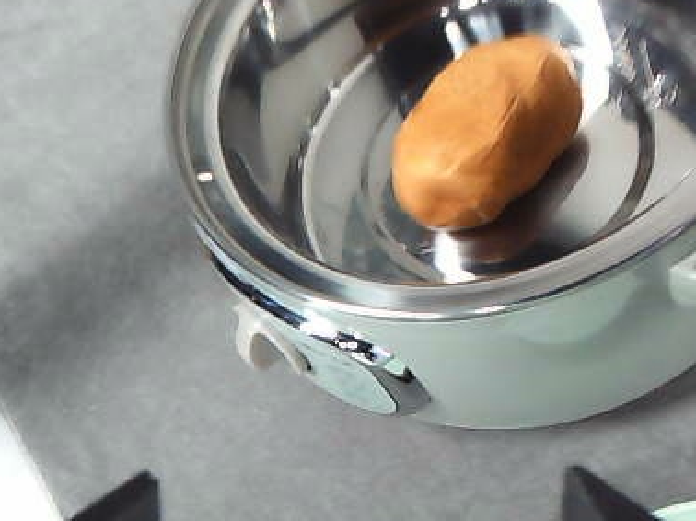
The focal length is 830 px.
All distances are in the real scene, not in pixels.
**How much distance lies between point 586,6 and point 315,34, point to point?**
My estimate is 5.0 inches.

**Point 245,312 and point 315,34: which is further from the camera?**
Point 315,34, I'd say.

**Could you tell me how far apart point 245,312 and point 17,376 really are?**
Looks like 8.8 inches.

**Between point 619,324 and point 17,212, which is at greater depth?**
Point 17,212, I'd say.

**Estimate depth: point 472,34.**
Approximately 16.5 inches.

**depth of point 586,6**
Estimated at 15.4 inches.

